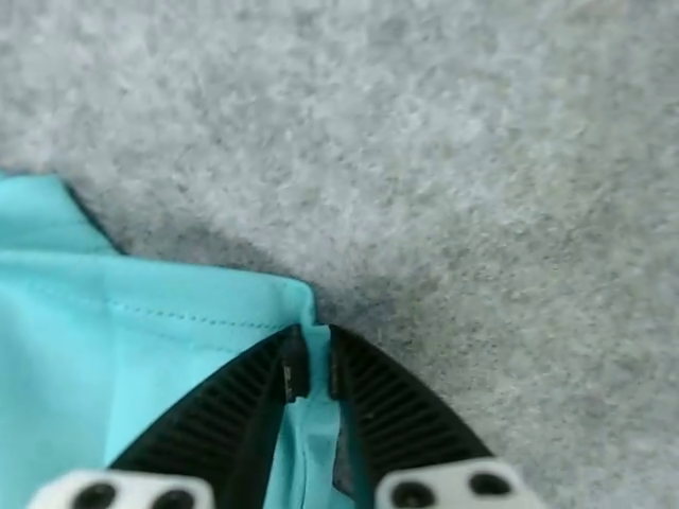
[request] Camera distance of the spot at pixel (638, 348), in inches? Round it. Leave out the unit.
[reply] 5
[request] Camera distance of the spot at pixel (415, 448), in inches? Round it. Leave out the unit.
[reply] 3
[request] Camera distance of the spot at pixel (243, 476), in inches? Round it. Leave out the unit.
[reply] 3
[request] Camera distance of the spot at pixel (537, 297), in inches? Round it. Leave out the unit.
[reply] 5
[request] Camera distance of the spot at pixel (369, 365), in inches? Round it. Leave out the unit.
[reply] 4
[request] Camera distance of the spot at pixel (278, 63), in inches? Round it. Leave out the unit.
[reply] 4
